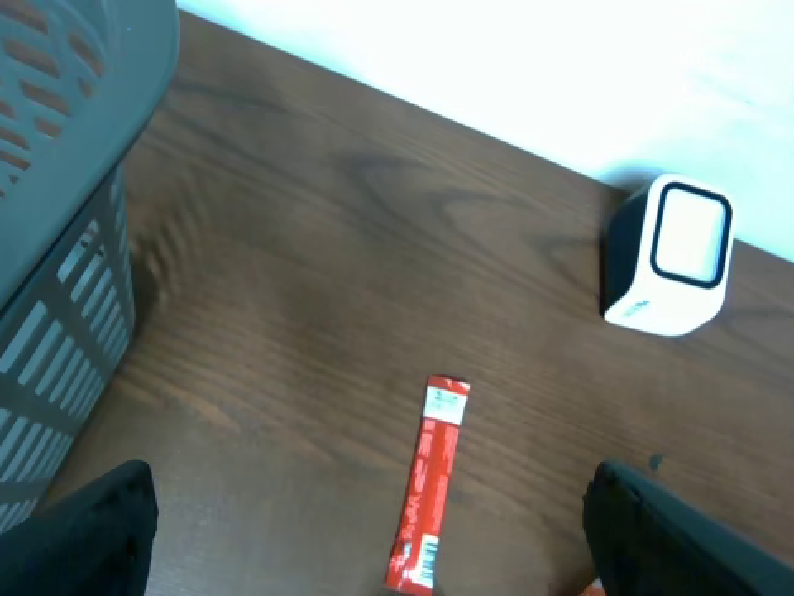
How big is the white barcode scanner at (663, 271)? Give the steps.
True size ≈ 14.0 cm
Endpoints: (655, 332), (678, 175)
Size in the image = √((678 − 655)² + (332 − 175)²) = 159 px
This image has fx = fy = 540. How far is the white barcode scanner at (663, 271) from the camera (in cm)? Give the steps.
Depth = focal length × true size / size in the image = 540 × 14.0 / 159 = 47.5 cm
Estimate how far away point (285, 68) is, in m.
0.517
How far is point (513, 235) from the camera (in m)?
0.508
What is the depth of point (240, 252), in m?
0.438
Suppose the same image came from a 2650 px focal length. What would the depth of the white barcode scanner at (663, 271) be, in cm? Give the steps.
Depth = focal length × true size / size in the image = 2650 × 14.0 / 159 = 233.3 cm
